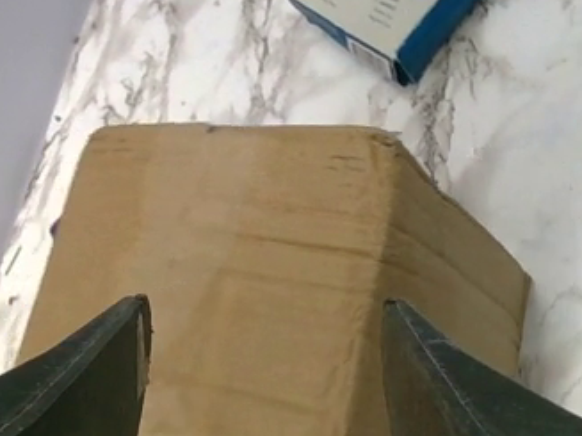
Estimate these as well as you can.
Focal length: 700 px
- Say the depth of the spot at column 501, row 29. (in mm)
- about 415 millimeters
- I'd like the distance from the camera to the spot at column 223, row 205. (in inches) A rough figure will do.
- about 9 inches
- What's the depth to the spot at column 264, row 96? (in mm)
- about 502 millimeters
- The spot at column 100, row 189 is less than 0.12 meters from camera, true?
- no
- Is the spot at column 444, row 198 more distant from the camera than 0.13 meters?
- yes
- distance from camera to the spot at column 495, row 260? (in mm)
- about 299 millimeters
